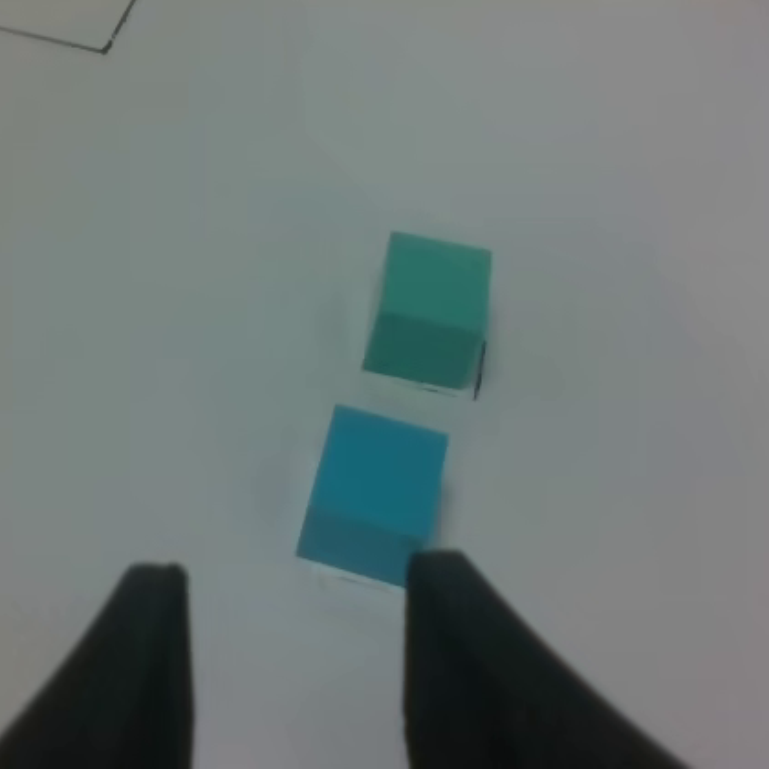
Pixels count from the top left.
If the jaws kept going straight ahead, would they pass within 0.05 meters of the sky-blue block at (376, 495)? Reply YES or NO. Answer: NO
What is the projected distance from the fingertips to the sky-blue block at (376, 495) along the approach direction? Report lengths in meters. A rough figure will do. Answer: About 0.21 meters, forward only.
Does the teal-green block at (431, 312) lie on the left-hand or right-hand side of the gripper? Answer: Right, as far as I can tell.
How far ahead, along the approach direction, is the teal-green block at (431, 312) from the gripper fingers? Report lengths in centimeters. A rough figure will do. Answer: Still 28 centimeters.
